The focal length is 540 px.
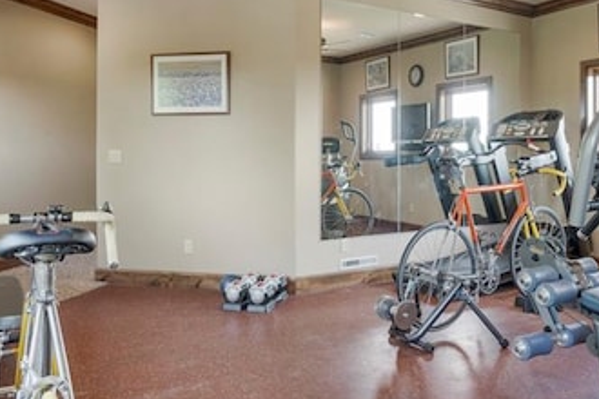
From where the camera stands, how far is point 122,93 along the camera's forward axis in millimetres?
4820

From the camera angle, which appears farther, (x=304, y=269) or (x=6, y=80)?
(x=6, y=80)

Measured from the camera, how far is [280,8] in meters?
4.36

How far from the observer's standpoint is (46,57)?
5.85 meters

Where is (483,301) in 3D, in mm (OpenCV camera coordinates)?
(1474, 811, 4216)

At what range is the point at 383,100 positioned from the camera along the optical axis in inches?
197

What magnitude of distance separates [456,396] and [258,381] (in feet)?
3.25

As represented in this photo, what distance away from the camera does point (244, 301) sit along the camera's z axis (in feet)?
13.4

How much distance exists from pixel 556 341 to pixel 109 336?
8.67 ft

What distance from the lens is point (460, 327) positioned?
3.58 meters

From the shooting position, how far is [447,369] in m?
2.93

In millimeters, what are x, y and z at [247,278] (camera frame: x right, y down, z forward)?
(-371, 591, 4250)

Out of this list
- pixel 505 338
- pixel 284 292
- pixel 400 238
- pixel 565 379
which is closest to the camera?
pixel 565 379

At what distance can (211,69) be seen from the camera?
4.61 meters

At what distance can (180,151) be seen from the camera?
4756mm

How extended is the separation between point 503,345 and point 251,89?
109 inches

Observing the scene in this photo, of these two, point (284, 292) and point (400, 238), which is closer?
point (284, 292)

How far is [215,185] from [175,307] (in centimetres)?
105

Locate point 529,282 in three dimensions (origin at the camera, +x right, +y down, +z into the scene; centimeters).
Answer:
(93, 33, 212)

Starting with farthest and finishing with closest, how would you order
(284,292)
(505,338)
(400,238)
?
(400,238)
(284,292)
(505,338)

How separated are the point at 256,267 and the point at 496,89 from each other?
310 cm

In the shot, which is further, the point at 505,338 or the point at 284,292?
the point at 284,292

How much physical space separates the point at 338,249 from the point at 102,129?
2.31 meters
